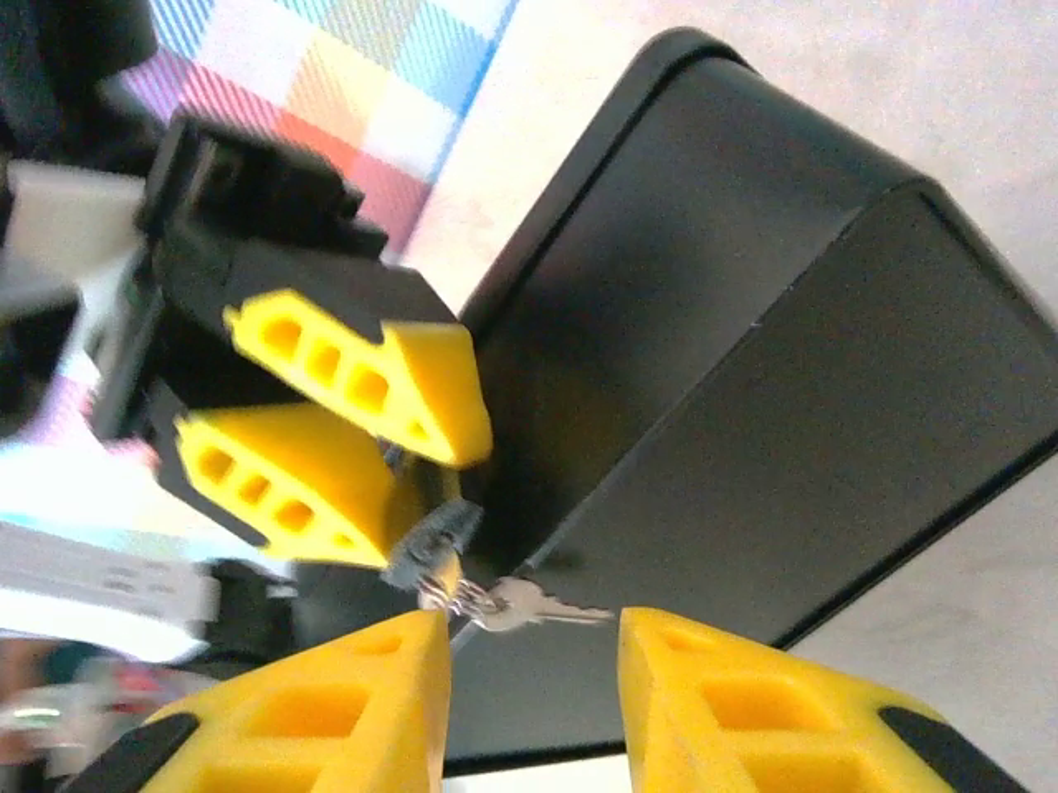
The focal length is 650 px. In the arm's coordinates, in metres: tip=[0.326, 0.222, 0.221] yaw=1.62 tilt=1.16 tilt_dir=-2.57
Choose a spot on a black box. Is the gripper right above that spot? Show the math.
Black box: pixel (744, 332)
Spot straight below the gripper: (1004, 684)
Offset right in the image ~ 0.023 m (measured in the arm's xy plane; from this camera angle, the point appears left of the landing spot)
Offset up in the image ~ 0.055 m
Image right, in the arm's axes = (cos(yaw), sin(yaw)) = (cos(1.62), sin(1.62)) = (-0.049, 0.999)
Image up, in the arm's axes = (-sin(yaw), cos(yaw)) = (-0.999, -0.049)
Move = offset right * image right + offset up * image up = 0.023 * (-0.049, 0.999) + 0.055 * (-0.999, -0.049) = (-0.056, 0.020) m
Goal = tip + move = (0.326, 0.222) + (-0.056, 0.020) = (0.270, 0.242) m
Distance to move = sqrt((-0.056)**2 + 0.020**2) = 0.059 m
Lined up (within 0.02 m)? 0.059 >= 0.02, so no
